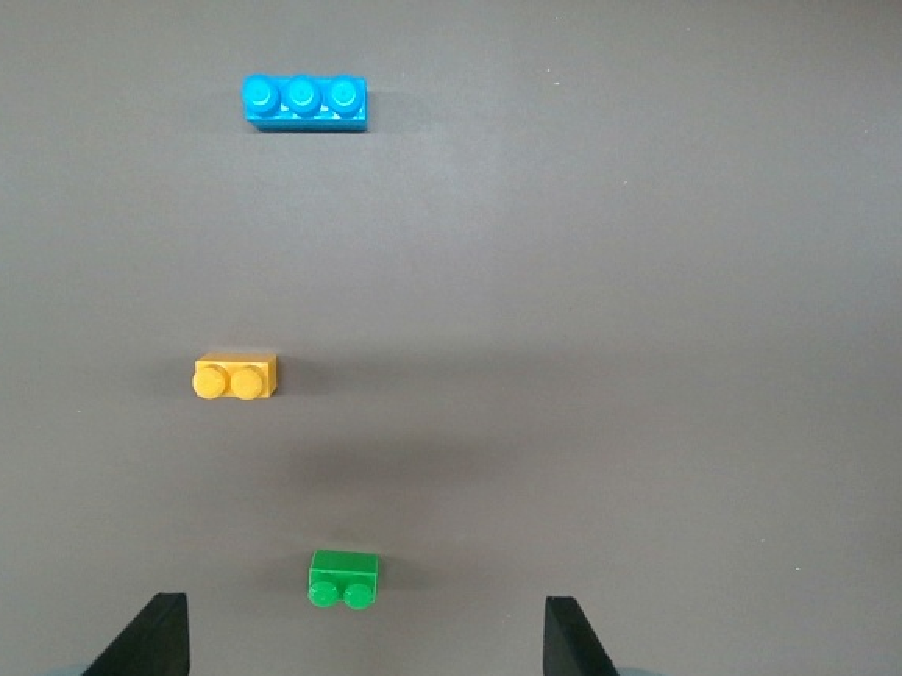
Q: Figure out the length of the yellow block at x=223, y=375.
A: My estimate is 6.7 centimeters.
